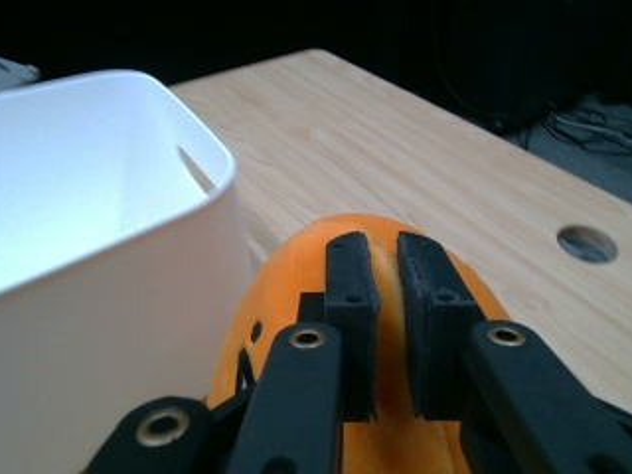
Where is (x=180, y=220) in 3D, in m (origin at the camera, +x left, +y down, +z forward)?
(0.055, -0.007, 0.178)

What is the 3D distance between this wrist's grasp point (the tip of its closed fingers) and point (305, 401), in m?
0.060

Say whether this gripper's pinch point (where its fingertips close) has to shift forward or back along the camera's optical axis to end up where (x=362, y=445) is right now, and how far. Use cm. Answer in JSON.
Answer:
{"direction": "back", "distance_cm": 2.7}

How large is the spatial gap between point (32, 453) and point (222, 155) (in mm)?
168

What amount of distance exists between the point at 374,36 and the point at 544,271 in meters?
1.483

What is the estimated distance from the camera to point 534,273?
0.340m

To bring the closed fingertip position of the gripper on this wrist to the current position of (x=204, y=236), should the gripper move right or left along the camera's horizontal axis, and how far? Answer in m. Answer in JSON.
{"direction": "left", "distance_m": 0.064}

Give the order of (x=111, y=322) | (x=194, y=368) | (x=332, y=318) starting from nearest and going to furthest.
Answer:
(x=332, y=318)
(x=111, y=322)
(x=194, y=368)

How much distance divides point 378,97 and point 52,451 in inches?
20.50

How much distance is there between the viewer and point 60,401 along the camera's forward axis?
0.202 meters

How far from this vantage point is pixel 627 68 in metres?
1.823

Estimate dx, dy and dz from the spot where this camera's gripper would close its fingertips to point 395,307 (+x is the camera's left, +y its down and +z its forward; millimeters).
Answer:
(-2, 9, -19)

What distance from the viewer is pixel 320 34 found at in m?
1.528

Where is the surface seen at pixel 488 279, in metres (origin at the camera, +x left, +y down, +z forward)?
(-0.139, 0.034, 0.337)

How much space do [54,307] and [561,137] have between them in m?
1.980

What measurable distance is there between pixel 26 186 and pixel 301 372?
0.317m

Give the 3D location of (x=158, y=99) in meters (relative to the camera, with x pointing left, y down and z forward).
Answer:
(0.101, -0.089, 0.285)

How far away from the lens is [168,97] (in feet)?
0.878

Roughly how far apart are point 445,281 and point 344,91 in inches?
22.29

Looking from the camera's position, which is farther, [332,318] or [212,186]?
[212,186]

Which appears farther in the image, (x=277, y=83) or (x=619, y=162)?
(x=619, y=162)

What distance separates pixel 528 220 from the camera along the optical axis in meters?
0.386

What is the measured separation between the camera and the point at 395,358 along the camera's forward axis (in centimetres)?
8.9

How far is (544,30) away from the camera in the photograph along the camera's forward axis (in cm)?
141.3

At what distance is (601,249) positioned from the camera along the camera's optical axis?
0.355 meters

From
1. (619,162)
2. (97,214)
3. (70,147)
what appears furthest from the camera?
(619,162)

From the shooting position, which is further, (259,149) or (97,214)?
(259,149)
